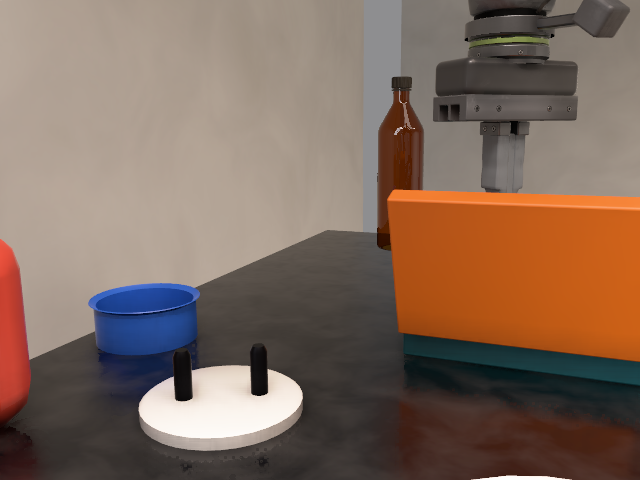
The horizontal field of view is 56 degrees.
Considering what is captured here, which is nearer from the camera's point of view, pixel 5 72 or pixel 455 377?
pixel 455 377

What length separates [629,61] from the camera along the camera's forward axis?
356.8 centimetres

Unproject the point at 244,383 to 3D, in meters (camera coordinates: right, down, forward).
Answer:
(-0.054, 0.102, 0.433)

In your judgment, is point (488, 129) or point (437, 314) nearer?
point (437, 314)

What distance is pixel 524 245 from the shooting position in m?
0.414

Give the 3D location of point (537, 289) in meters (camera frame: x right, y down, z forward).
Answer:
(0.153, 0.035, 0.427)

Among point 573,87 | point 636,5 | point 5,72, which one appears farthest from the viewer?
point 636,5

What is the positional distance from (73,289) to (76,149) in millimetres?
290

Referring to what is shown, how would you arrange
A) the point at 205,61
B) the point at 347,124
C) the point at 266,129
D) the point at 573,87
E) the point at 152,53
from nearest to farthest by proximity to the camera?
the point at 573,87
the point at 152,53
the point at 205,61
the point at 266,129
the point at 347,124

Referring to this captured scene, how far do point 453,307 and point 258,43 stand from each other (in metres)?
1.648

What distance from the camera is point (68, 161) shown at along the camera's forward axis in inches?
48.45

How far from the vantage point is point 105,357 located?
512 millimetres

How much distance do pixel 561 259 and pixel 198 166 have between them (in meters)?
1.365

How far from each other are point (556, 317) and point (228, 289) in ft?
1.314

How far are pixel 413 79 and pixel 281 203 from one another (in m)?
2.252

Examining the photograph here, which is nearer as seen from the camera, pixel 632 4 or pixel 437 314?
pixel 437 314

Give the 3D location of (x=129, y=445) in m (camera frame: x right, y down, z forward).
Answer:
(-0.116, 0.125, 0.370)

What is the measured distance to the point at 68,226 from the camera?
1.241 metres

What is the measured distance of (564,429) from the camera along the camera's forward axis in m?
0.384

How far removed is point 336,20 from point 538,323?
2321mm

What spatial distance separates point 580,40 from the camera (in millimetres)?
3645

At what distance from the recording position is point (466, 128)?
3985mm

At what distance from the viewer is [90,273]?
4.289 feet
